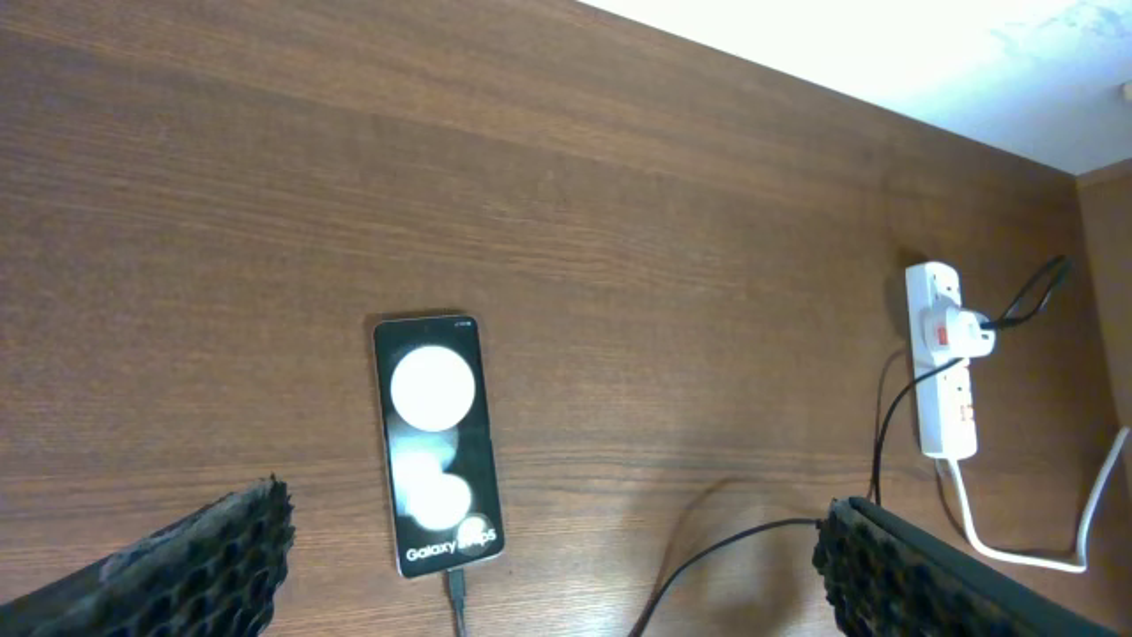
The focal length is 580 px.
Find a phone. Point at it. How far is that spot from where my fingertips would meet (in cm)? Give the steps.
Where the fingertips would meet: at (560, 523), depth ≈ 9.5 cm
Phone: at (446, 506), depth ≈ 38.0 cm
Forward = object depth - fingertip depth = 38.0 - 9.5 = 28.5 cm
Right of the fingertips ≈ -7.9 cm
Down from the fingertips ≈ 9.0 cm
Straight-line distance = sqrt(forward^2 + right^2 + down^2) = sqrt(28.5^2 + (-7.9)^2 + 9.0^2) = 30.9 cm
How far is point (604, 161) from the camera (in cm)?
48.9
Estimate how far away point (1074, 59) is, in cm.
58.3
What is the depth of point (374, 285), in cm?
39.0
